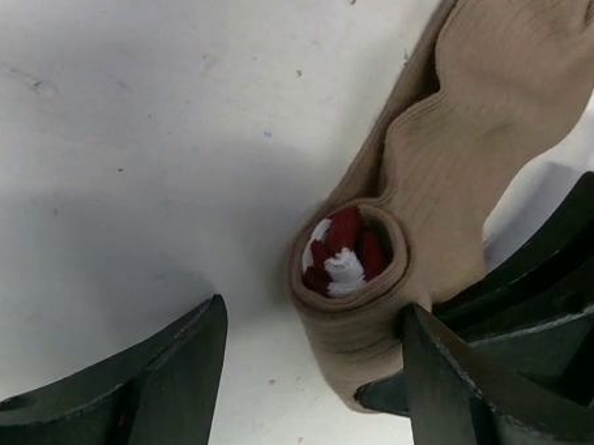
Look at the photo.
If I wanted my jaws lined up with the taupe sock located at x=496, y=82, how far would I slide sideways?
Options: right by 2.2 inches | left by 2.2 inches
=> right by 2.2 inches
How far away from the viewer does the taupe sock sit?
Options: 1.5 inches | 3.0 inches | 0.7 inches | 6.2 inches
=> 6.2 inches
